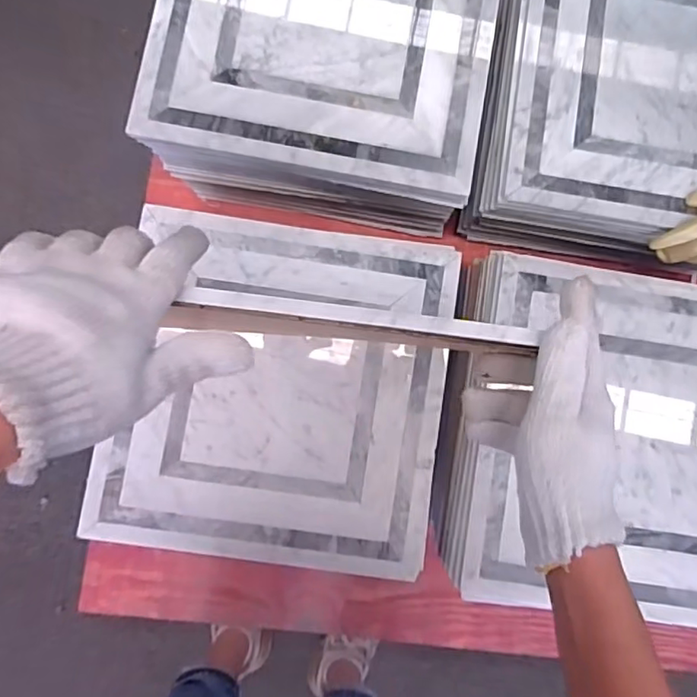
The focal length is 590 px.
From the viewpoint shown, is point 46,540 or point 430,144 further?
point 46,540

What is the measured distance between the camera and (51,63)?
3.602 feet

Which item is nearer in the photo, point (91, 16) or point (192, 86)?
point (192, 86)

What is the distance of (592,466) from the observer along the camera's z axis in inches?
12.24

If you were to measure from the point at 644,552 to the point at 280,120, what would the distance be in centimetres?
65.9

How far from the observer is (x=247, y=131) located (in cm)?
67.4

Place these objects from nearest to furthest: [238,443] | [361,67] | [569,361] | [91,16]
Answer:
[569,361], [361,67], [238,443], [91,16]

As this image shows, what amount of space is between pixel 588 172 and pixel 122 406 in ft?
2.060

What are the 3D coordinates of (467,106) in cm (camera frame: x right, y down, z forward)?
(14.3, -28.9, 66.8)

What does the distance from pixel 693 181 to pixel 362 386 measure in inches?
19.31

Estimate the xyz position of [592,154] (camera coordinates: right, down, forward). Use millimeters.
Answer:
(309, -246, 700)

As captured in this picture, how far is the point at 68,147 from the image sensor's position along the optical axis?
3.649 feet

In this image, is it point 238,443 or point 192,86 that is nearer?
point 192,86

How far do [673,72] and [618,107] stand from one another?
0.299 feet

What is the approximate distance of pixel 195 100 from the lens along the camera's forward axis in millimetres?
668

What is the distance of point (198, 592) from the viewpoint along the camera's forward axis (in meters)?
0.994

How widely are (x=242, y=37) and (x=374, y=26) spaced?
157mm

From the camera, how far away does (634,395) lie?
27.40 inches

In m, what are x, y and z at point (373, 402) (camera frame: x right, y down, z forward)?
(0.034, 0.062, 0.735)

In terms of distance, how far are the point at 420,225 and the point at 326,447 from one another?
370 mm

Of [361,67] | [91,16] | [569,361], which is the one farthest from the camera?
[91,16]

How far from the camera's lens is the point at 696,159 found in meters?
0.694

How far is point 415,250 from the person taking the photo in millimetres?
729
